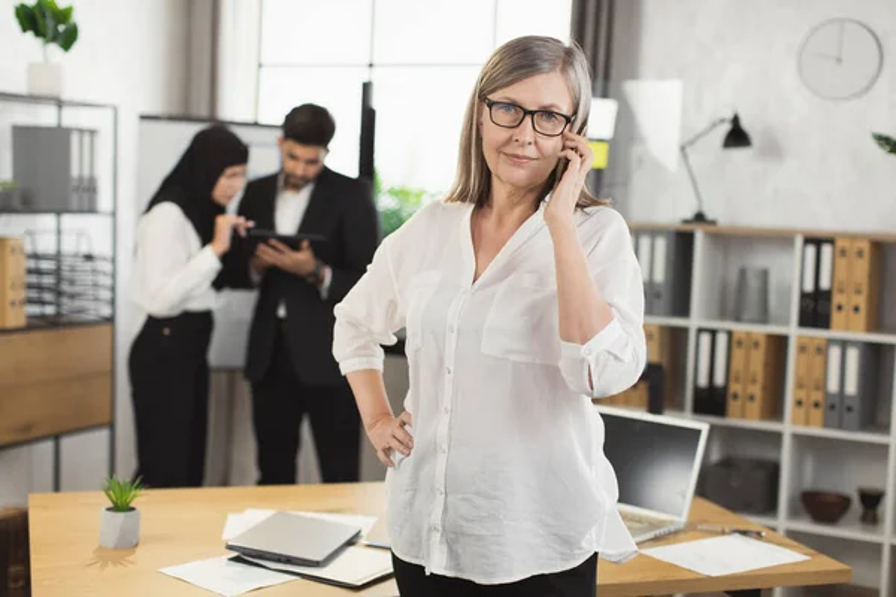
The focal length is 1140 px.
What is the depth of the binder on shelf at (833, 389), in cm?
431.2
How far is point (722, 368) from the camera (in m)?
4.531
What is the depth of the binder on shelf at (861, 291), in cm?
427.0
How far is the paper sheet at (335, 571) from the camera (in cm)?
224.8
